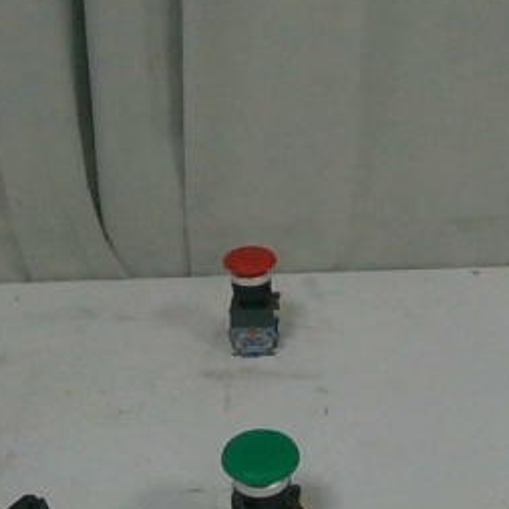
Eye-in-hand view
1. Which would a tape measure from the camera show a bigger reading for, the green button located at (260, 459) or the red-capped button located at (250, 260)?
the red-capped button
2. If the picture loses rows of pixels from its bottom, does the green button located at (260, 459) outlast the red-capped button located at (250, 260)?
no
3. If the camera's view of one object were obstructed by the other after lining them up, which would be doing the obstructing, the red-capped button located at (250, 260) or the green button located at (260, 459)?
the green button
